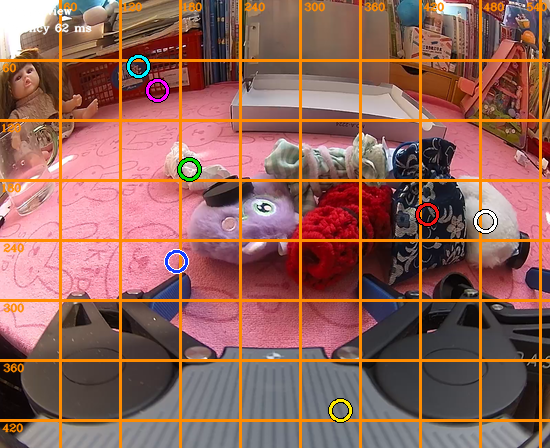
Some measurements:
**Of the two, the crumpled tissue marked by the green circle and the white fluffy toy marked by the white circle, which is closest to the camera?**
The white fluffy toy.

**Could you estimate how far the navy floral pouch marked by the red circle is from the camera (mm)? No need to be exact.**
That's 142 millimetres.

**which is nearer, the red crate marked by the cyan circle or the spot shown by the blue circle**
the spot shown by the blue circle

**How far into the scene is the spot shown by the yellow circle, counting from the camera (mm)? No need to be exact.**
Close to 41 millimetres.

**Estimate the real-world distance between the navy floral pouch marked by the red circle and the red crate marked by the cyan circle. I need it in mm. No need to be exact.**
Approximately 629 millimetres.

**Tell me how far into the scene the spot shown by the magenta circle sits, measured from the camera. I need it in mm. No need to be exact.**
The depth is 507 millimetres.

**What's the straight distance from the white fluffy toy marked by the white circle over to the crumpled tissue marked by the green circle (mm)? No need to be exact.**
Around 250 millimetres.

